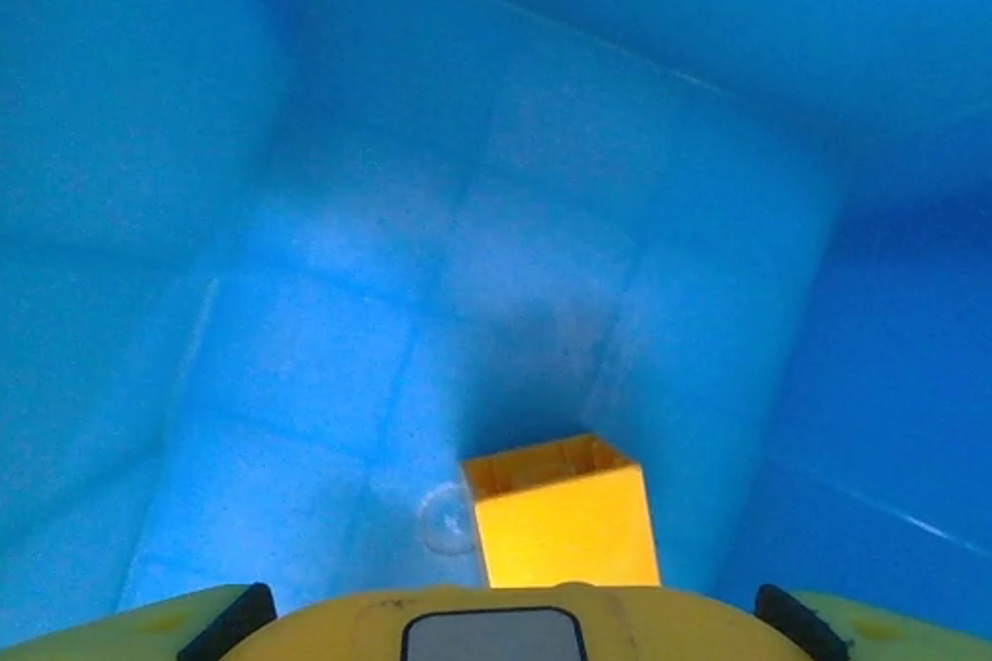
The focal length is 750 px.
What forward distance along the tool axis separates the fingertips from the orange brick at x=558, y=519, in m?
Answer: 0.043 metres in the pointing direction.
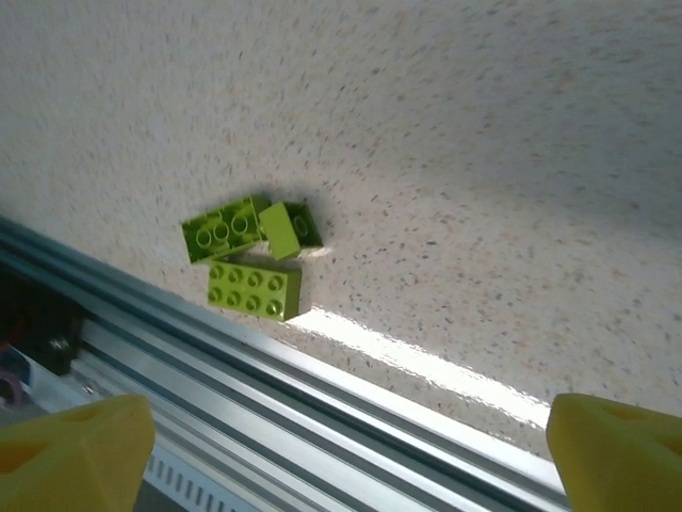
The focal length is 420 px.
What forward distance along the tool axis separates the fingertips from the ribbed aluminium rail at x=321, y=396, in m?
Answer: 0.148 metres in the pointing direction.
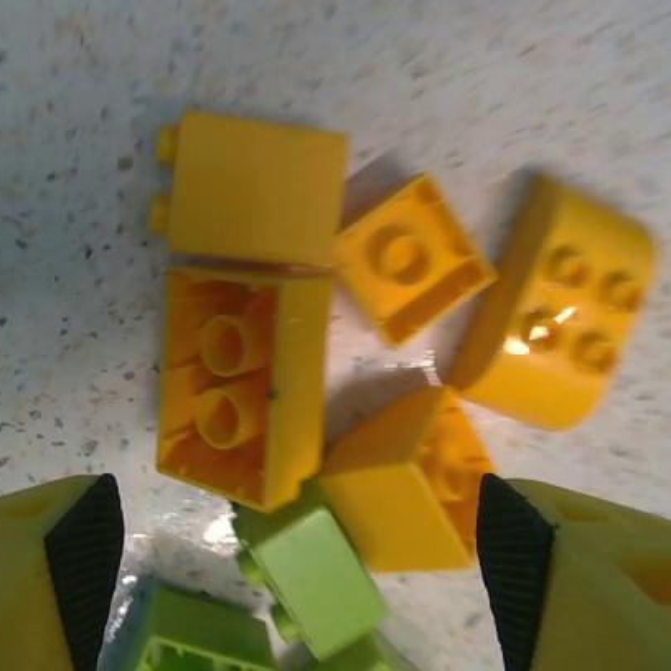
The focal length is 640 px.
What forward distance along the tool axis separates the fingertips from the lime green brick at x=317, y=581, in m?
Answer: 0.026 metres in the pointing direction.
